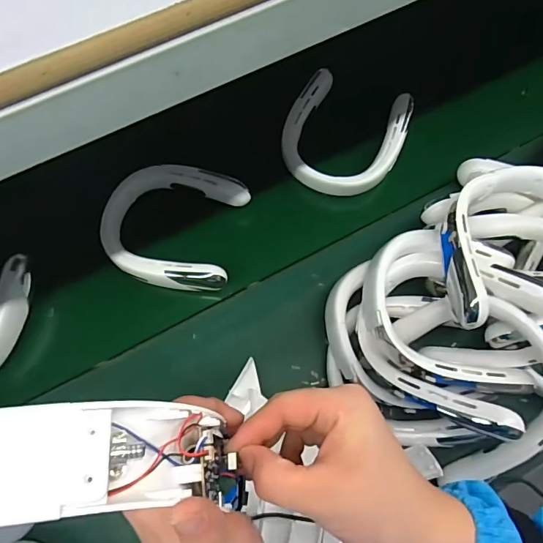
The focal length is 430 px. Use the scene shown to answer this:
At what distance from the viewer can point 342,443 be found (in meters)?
0.219

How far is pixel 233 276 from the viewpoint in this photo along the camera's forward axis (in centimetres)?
77.2

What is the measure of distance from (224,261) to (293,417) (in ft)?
1.793

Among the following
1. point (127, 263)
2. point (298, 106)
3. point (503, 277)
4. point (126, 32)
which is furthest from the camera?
point (298, 106)

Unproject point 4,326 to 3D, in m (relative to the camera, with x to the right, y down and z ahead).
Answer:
(-0.362, 0.075, 0.588)

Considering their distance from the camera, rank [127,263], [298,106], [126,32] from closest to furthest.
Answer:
[126,32]
[127,263]
[298,106]

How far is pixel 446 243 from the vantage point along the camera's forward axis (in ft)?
1.675

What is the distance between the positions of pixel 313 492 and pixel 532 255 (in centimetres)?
53.0

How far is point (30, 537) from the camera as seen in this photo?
1.699ft

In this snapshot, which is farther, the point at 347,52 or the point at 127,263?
the point at 347,52

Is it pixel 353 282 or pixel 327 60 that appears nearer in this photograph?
pixel 353 282

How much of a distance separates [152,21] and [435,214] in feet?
1.602

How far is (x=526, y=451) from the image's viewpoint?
473 millimetres

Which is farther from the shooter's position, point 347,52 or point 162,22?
point 347,52

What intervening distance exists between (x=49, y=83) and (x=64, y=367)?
657mm

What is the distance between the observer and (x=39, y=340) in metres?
0.725

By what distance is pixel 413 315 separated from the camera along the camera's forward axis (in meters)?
0.541

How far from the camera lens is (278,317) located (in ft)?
2.083

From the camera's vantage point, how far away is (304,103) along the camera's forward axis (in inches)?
28.00

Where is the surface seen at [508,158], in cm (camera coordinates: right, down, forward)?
(40.1, -19.1, 73.2)

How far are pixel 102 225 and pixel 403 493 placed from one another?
565 mm

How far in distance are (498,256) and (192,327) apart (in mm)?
426

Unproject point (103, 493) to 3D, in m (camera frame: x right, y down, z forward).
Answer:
(-0.064, 0.085, 0.166)
